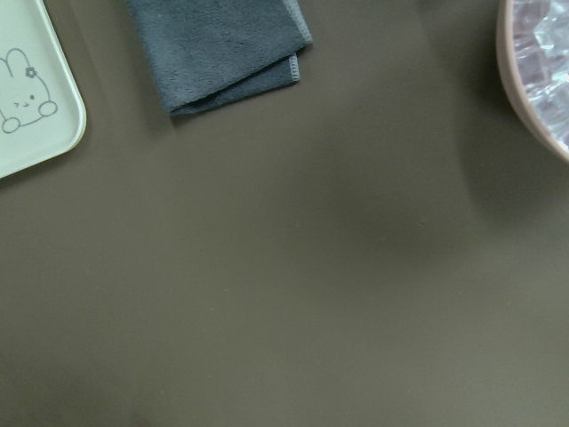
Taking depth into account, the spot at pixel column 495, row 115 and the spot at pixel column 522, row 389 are 9.2 inches apart.
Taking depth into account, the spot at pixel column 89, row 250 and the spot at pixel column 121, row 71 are 6.6 inches apart.
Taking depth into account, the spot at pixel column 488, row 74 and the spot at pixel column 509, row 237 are 5.1 inches apart.
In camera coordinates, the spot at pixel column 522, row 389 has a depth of 13.9 inches.
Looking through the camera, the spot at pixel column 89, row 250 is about 15.3 inches away.
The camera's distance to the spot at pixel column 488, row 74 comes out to 12.2 inches.
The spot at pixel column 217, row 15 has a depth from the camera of 12.6 inches.
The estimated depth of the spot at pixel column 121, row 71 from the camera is 13.7 inches.
